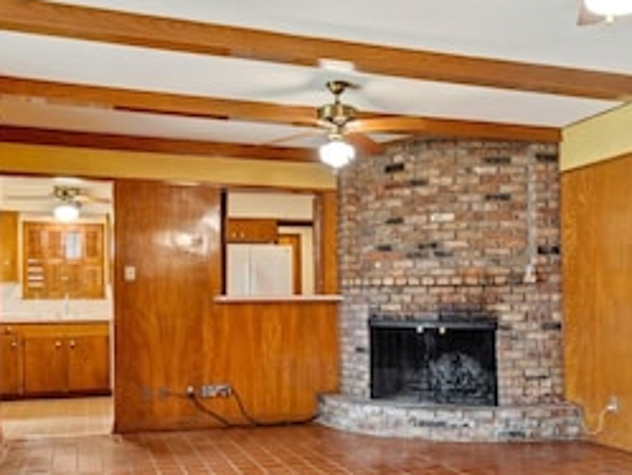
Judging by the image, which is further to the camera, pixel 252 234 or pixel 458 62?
pixel 252 234

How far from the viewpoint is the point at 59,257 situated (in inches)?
362

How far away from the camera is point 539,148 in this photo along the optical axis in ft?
20.4

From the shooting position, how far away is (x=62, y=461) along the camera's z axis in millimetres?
5203

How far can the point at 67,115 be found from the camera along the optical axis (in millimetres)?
5893

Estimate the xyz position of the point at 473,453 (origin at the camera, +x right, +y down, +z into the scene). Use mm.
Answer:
(1152, 1575, 5260)

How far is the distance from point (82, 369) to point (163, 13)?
5.99m

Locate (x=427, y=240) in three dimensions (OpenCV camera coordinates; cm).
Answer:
(96, 3, 625)

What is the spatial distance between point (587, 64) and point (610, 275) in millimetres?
1770

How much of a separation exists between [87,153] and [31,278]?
312 cm

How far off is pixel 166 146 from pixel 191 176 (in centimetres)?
35

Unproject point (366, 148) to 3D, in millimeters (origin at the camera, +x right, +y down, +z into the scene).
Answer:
(391, -651, 5567)

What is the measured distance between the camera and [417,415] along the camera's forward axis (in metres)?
5.93

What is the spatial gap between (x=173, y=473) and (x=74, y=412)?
3172 millimetres

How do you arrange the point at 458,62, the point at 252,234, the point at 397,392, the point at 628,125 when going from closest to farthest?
the point at 458,62, the point at 628,125, the point at 397,392, the point at 252,234

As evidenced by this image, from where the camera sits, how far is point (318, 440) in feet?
19.3

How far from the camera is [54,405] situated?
8.17 metres

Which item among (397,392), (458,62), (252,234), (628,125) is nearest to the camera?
(458,62)

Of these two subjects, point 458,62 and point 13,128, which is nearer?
point 458,62

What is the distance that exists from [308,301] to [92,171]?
2.22 m

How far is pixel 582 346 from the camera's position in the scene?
5822 millimetres

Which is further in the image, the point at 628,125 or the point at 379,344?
the point at 379,344

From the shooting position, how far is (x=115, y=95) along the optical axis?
5.13 m
